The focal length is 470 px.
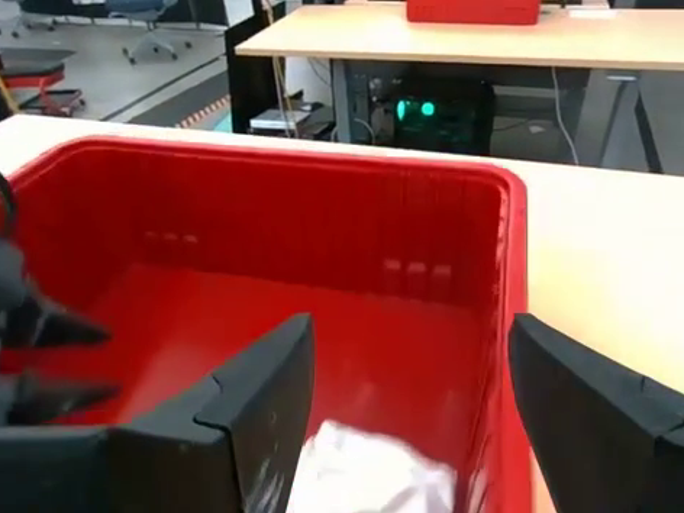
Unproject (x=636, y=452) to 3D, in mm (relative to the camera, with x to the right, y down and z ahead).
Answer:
(39, 26, 60)

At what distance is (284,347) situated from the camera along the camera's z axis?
84 mm

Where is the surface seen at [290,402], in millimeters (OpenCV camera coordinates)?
(-9, 26, 83)

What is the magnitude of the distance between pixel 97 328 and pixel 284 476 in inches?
15.16

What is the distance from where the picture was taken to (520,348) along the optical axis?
0.10 meters

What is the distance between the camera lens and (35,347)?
38.2cm

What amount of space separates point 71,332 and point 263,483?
1.267 feet

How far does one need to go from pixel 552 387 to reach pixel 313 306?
1.450 feet

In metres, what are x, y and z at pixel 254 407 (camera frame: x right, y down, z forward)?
(-0.012, 0.021, 0.066)

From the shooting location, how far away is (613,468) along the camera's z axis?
6.5cm

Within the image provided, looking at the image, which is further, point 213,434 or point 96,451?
point 213,434

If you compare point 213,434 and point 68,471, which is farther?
point 213,434

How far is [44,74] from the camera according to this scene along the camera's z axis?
9.817 feet

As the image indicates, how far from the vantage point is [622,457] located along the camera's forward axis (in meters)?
0.06

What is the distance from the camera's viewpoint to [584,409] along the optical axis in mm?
72

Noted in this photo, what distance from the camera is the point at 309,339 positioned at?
0.09 m

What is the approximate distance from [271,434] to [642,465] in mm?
53

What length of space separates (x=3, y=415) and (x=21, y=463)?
1.055 feet

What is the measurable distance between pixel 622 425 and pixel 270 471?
0.173ft

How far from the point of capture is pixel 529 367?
0.09 meters
